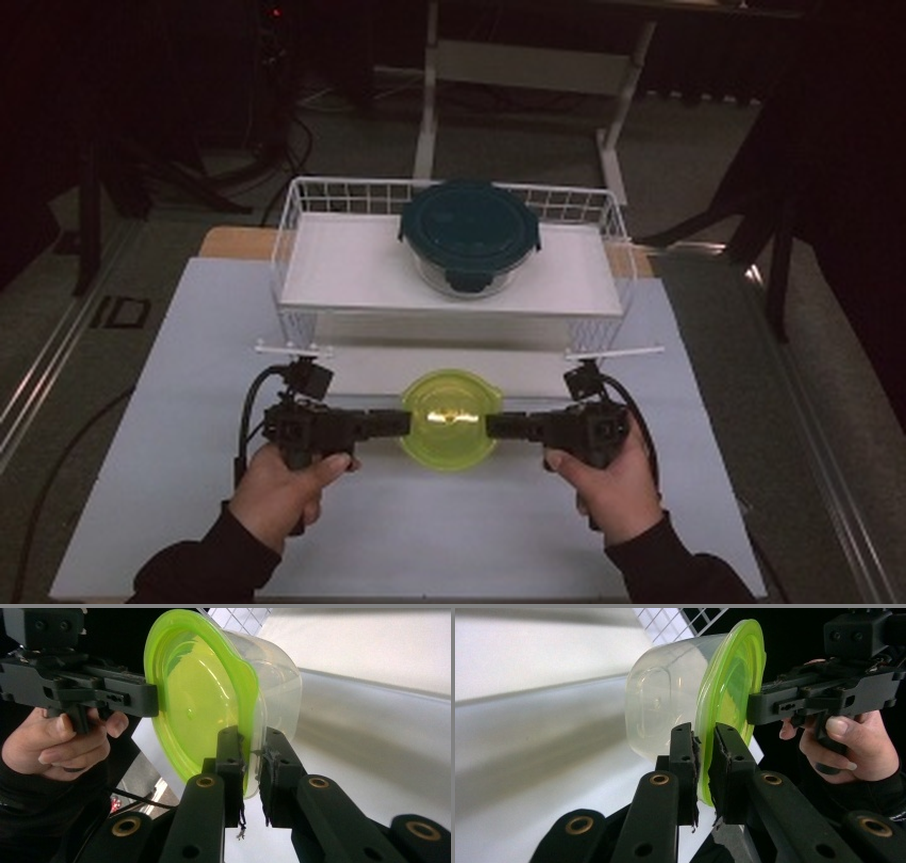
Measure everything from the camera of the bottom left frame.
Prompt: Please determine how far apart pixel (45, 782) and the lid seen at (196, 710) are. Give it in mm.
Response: around 219 millimeters

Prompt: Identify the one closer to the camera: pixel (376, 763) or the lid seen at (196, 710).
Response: the lid seen at (196, 710)

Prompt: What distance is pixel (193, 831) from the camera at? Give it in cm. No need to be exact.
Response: around 5 centimeters

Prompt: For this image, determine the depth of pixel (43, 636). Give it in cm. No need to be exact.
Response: around 19 centimeters

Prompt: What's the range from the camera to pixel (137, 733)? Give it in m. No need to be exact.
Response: around 0.54 meters

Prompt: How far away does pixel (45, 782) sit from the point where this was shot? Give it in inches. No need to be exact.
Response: around 10 inches

